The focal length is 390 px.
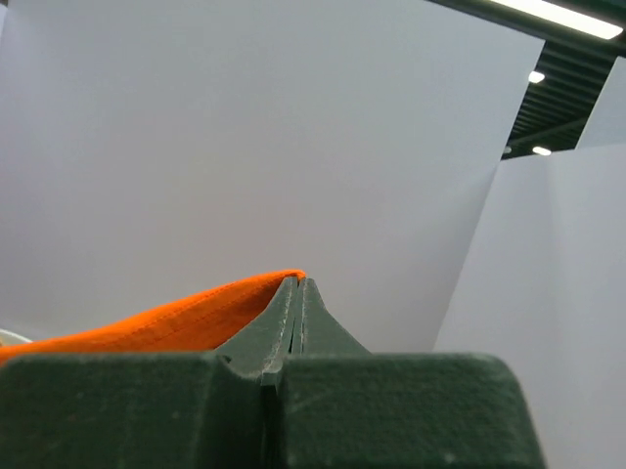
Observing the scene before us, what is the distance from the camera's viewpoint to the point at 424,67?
0.847 metres

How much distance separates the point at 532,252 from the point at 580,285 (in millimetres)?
127

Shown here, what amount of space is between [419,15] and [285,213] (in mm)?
529

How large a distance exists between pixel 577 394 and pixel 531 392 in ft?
0.285

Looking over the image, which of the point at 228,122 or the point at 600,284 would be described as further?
the point at 228,122

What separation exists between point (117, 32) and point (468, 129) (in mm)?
828

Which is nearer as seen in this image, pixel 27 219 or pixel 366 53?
pixel 366 53

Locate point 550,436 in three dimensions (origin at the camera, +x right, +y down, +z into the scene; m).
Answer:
(0.360, 0.307, 0.583)

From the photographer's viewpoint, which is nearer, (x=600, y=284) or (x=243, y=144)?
(x=600, y=284)

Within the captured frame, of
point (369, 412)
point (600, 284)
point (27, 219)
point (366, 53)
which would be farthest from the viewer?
point (27, 219)

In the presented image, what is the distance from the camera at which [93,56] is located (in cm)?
87.9

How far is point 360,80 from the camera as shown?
857 millimetres

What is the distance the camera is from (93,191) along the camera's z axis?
921mm

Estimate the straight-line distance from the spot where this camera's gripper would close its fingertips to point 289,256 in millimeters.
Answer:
775

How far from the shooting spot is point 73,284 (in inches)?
37.45

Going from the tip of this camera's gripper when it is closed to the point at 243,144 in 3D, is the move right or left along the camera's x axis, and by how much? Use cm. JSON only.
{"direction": "left", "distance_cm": 16.2}

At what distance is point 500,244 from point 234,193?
1.985 feet

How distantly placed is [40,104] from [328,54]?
27.12 inches

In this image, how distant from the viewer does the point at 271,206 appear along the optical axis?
907 mm

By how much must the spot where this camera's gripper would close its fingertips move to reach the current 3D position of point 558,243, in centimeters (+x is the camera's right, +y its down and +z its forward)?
(43.2, -0.7, 52.0)

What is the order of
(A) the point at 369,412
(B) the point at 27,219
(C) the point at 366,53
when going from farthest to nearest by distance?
(B) the point at 27,219, (C) the point at 366,53, (A) the point at 369,412

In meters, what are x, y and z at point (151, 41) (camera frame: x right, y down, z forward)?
(-0.375, -0.445, 0.867)

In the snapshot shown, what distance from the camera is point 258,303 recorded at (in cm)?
15.2

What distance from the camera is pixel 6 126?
912mm

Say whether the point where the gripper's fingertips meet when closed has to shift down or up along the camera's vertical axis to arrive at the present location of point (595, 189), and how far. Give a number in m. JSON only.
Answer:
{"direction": "up", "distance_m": 0.098}

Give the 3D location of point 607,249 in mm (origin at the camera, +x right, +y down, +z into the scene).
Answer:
(443, 20, 575)

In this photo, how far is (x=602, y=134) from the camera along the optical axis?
782 mm
